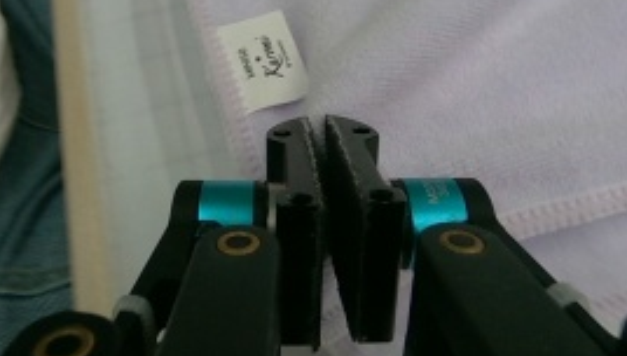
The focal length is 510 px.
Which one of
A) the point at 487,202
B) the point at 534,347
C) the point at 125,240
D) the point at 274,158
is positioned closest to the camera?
the point at 534,347

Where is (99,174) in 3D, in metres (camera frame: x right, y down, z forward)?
(-0.059, -0.001, 0.135)

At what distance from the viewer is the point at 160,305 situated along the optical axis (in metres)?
0.073

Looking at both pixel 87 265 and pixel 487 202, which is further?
pixel 87 265

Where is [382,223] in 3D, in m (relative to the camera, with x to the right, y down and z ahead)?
(0.011, 0.007, 0.081)

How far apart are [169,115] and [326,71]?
47 mm

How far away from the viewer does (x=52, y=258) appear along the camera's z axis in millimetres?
220

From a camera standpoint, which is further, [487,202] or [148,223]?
[148,223]

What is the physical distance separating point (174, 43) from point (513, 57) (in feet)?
0.336

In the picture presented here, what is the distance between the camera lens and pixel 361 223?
3.22 inches

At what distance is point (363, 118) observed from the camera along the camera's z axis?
13.7cm

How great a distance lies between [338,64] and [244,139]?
3.5cm

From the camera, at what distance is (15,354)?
5.2cm

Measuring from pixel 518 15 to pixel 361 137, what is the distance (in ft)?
0.293

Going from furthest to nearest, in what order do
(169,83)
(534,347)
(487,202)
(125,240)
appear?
(169,83), (125,240), (487,202), (534,347)

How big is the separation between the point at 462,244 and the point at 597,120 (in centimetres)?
8.8

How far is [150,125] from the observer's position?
5.61 inches

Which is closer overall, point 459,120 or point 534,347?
point 534,347

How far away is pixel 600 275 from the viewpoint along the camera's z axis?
11.4cm

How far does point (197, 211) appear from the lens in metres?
0.085

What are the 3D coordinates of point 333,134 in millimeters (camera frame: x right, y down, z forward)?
(4, -9, 107)

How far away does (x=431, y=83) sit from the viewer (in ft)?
0.475
